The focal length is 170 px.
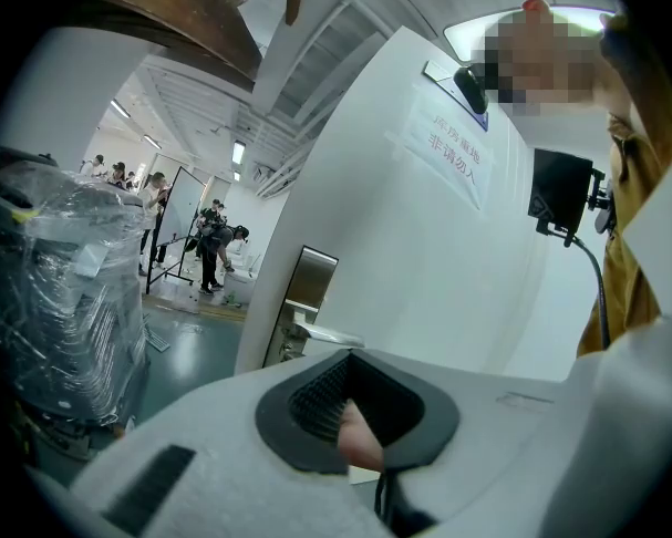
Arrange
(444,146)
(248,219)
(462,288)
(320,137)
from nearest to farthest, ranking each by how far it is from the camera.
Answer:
(320,137), (444,146), (462,288), (248,219)

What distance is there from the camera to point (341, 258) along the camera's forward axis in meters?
0.305

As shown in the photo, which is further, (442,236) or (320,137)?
(442,236)

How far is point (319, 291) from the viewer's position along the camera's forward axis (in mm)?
297

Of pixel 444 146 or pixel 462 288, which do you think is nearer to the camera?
pixel 444 146

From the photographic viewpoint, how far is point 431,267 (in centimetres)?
35.3

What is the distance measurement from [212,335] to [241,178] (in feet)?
10.178

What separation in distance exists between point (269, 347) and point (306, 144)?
2177 millimetres

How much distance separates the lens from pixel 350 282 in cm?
31.6

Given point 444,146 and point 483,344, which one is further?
point 483,344

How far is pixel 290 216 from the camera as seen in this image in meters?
0.275

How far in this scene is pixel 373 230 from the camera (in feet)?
1.017

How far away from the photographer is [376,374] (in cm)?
8.1

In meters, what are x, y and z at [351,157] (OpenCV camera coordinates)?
(0.027, -0.208, 0.279)

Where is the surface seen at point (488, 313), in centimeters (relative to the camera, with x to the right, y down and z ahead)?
(53.1, 15.6, 44.5)

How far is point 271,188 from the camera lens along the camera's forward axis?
298.7 cm

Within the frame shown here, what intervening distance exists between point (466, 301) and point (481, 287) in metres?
0.077

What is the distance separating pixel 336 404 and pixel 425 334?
38.9 centimetres

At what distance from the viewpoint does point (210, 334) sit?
151.2 centimetres

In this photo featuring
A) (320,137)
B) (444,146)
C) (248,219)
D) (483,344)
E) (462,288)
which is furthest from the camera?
(248,219)

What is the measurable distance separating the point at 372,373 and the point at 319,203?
0.880 feet

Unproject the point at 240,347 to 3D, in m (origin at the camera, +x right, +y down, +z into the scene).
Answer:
(-0.189, 0.153, 0.289)

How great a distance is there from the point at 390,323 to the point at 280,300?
0.783 ft
